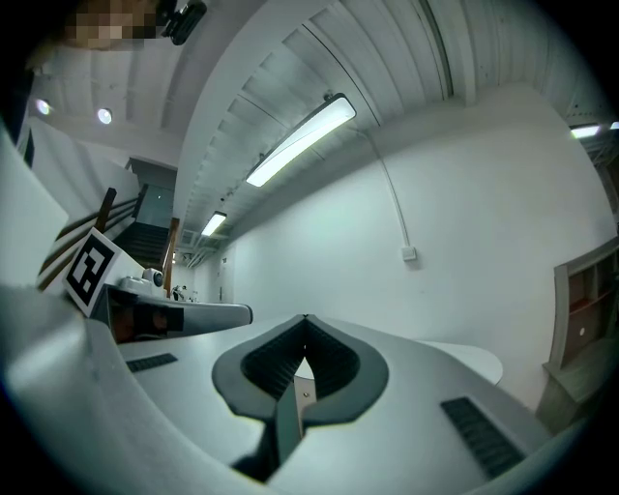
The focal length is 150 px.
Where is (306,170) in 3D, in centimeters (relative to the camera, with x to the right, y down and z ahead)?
(-3.1, -93.1, 172.2)

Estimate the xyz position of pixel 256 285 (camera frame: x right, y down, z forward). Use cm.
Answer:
(-77.6, 61.7, 208.0)

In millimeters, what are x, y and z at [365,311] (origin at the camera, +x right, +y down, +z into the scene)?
(422, 503, 997)

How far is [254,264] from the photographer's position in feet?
7.216

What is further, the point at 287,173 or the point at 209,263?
the point at 209,263

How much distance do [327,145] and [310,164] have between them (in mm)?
327

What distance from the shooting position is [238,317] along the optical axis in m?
0.116

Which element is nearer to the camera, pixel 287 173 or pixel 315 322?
pixel 315 322

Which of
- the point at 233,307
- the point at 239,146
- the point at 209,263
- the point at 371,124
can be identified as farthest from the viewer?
the point at 209,263

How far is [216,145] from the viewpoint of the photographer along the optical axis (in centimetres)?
120.1

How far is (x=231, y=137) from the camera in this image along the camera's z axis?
3.797 ft

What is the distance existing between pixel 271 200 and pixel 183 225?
2407mm

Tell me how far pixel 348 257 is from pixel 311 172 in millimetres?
1117

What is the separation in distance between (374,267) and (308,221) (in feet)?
2.726

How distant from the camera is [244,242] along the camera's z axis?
2.624 meters

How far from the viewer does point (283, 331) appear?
3.26 inches

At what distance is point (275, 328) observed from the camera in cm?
8.4

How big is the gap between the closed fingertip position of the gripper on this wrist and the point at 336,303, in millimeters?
1178

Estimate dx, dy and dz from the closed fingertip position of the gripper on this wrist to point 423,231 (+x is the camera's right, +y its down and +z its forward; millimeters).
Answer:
(757, -138, 707)

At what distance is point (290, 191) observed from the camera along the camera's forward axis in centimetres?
185.6

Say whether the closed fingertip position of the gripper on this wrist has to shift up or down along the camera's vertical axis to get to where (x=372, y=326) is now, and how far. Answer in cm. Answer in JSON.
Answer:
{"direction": "down", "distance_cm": 54.4}

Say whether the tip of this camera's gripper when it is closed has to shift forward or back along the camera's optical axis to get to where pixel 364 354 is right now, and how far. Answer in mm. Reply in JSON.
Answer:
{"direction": "back", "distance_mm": 49}

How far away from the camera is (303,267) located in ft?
4.888

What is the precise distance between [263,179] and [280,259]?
94.2cm

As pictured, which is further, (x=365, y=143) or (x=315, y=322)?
(x=365, y=143)

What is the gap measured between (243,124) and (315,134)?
725 millimetres

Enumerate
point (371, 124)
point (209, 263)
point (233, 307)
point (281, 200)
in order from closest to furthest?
point (233, 307) < point (371, 124) < point (281, 200) < point (209, 263)
